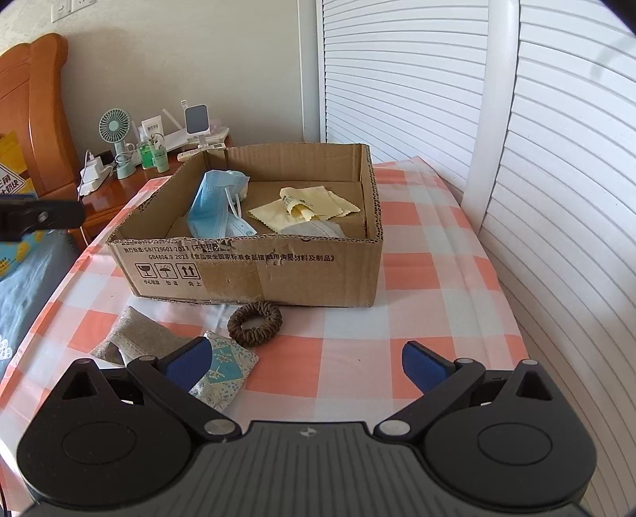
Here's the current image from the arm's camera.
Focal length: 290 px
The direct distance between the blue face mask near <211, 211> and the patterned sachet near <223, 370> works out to 19.5 cm.
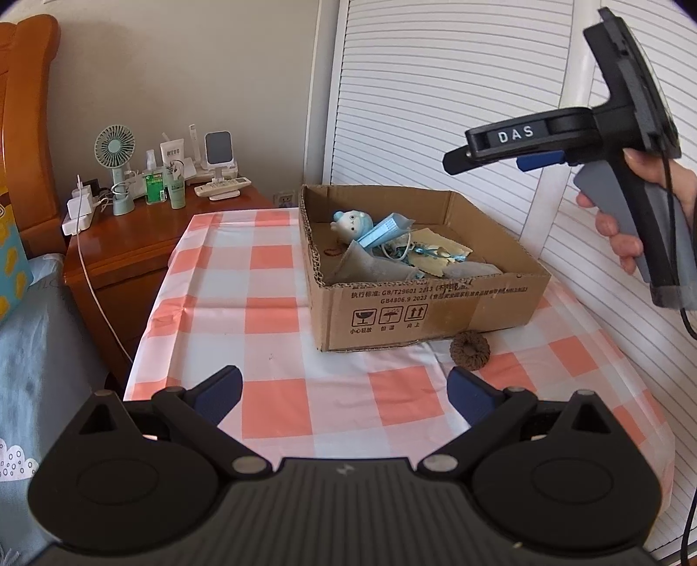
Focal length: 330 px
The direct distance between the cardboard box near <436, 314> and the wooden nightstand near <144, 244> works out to 52.7 cm.
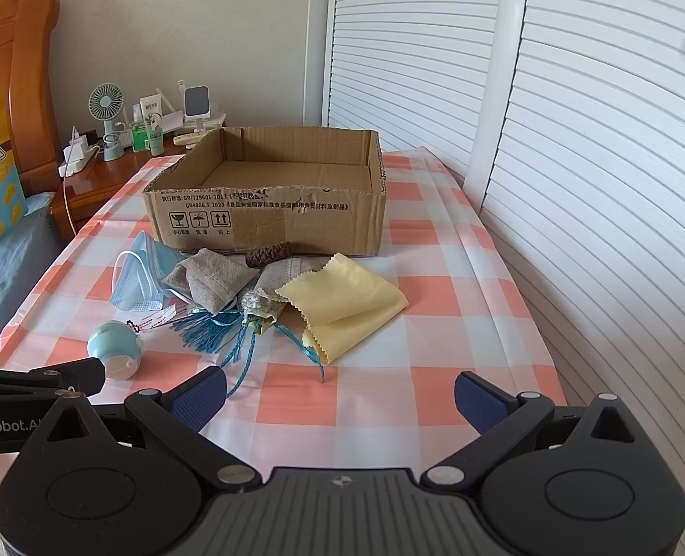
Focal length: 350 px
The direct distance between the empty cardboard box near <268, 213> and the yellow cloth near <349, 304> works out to 12.6 cm.
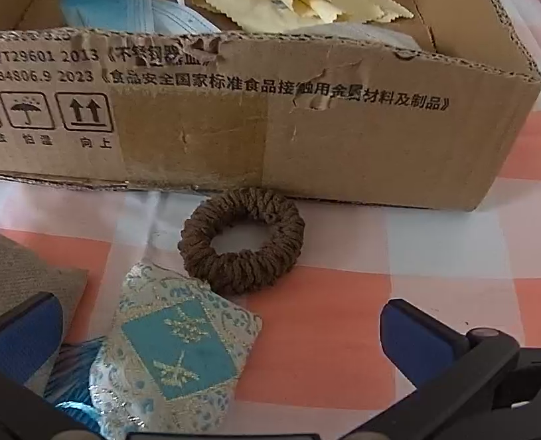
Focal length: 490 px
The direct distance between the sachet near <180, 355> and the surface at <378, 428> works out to 9.0 cm.
